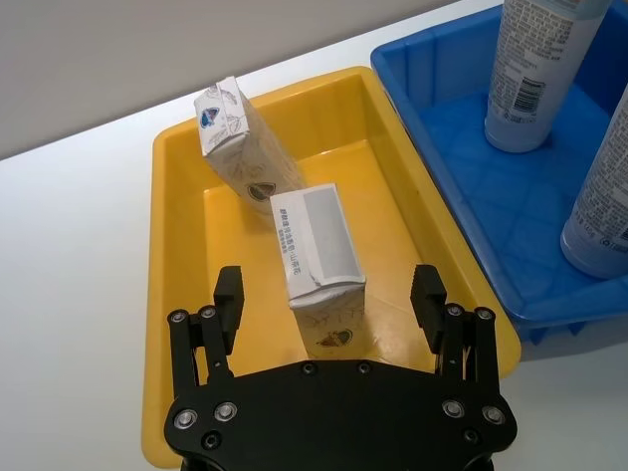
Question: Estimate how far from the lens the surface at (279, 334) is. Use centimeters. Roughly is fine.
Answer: approximately 27 centimeters

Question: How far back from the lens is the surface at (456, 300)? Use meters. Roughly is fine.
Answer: approximately 0.21 meters

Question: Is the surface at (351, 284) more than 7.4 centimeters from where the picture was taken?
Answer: yes

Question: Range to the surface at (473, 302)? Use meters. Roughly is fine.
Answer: approximately 0.19 meters

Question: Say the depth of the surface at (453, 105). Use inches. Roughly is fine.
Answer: approximately 14 inches

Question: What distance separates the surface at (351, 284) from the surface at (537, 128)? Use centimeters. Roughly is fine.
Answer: approximately 22 centimeters

